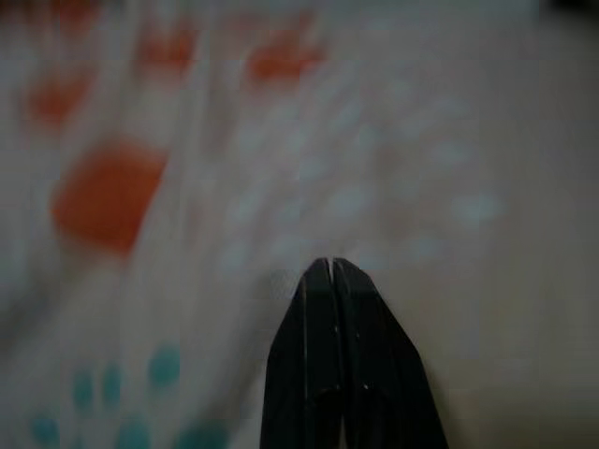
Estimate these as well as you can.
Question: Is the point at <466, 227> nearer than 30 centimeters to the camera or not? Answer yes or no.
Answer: yes

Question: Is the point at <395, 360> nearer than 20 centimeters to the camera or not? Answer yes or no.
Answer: yes

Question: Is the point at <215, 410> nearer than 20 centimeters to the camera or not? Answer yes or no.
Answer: yes

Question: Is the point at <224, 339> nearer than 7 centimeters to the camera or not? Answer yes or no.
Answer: no

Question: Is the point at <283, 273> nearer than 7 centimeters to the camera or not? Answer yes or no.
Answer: no

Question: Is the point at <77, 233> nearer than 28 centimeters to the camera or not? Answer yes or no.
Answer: yes

